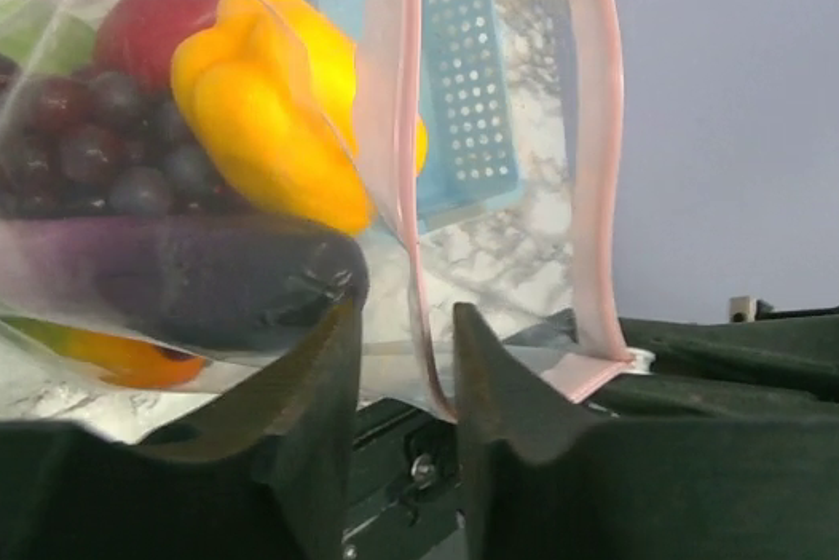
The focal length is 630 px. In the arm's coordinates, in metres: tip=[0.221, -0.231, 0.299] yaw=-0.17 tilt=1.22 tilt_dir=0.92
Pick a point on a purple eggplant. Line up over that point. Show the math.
Purple eggplant: pixel (235, 283)
Where the gripper would land: (2, 309)
Gap right in the picture ~ -0.014 m (as if seen from straight overhead; perspective puts the point's pixel right of the landing spot)
Gap up in the picture ~ 0.009 m
Picture right, in the arm's axes = (cos(yaw), sin(yaw)) = (cos(-0.17), sin(-0.17)) = (0.986, -0.169)
Picture up, in the arm's axes = (-sin(yaw), cos(yaw)) = (0.169, 0.986)
Move = gap right * picture right + gap up * picture up = -0.014 * (0.986, -0.169) + 0.009 * (0.169, 0.986) = (-0.012, 0.011) m
Target = tip + move = (0.221, -0.231) + (-0.012, 0.011) = (0.209, -0.220) m
Length of the move = sqrt((-0.012)**2 + 0.011**2) = 0.016 m
Lined up to begin with (within 0.02 m)? 0.016 < 0.02, so yes
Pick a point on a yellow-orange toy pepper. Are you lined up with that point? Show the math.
Yellow-orange toy pepper: pixel (263, 91)
Where the gripper would land: (2, 309)
Gap right in the picture ~ 0.003 m
Gap up in the picture ~ 0.070 m
Picture right, in the arm's axes = (cos(yaw), sin(yaw)) = (cos(-0.17), sin(-0.17)) = (0.986, -0.169)
Picture up, in the arm's axes = (-sin(yaw), cos(yaw)) = (0.169, 0.986)
Move = gap right * picture right + gap up * picture up = 0.003 * (0.986, -0.169) + 0.070 * (0.169, 0.986) = (0.015, 0.069) m
Target = tip + move = (0.221, -0.231) + (0.015, 0.069) = (0.236, -0.162) m
Length of the move = sqrt(0.015**2 + 0.069**2) = 0.071 m
Lined up (within 0.02 m)? 0.071 >= 0.02, so no
